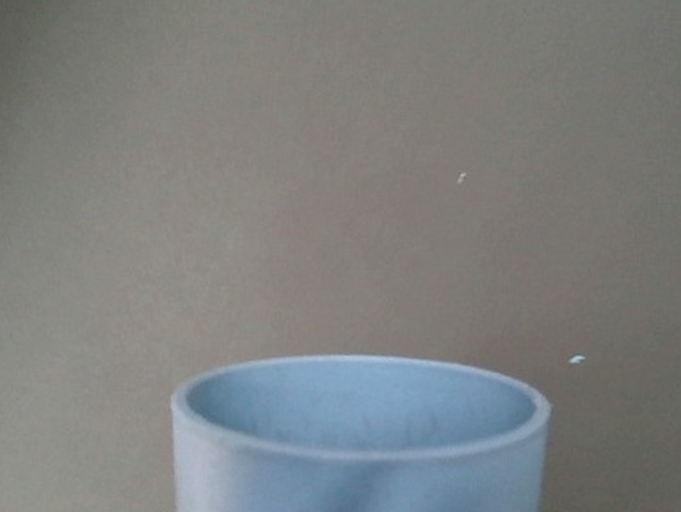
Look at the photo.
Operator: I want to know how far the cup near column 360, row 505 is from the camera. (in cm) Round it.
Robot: 11 cm
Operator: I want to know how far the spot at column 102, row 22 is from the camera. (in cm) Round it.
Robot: 48 cm
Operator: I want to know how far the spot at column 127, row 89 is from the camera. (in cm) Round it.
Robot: 49 cm
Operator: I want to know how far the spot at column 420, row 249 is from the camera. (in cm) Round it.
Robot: 48 cm
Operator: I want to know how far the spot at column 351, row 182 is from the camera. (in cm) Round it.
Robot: 48 cm
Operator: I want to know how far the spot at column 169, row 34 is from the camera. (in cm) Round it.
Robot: 48 cm
